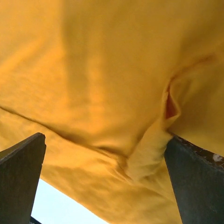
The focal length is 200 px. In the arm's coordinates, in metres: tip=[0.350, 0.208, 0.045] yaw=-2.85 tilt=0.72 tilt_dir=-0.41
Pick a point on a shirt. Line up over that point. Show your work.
Shirt: pixel (91, 70)
Spot straight below the gripper: (123, 120)
Gap right in the image ≈ -0.031 m
Gap up in the image ≈ 0.040 m
Image right, in the arm's axes = (cos(yaw), sin(yaw)) = (cos(-2.85), sin(-2.85)) = (-0.958, -0.287)
Image up, in the arm's axes = (-sin(yaw), cos(yaw)) = (0.287, -0.958)
Move = gap right × image right + gap up × image up = -0.031 × (-0.958, -0.287) + 0.040 × (0.287, -0.958) = (0.041, -0.029) m
Target = tip + move = (0.350, 0.208) + (0.041, -0.029) = (0.391, 0.179) m
Length of the move = √(0.041² + (-0.029)²) = 0.050 m
Lined up already (within 0.02 m)? 0.050 ≥ 0.02, so no
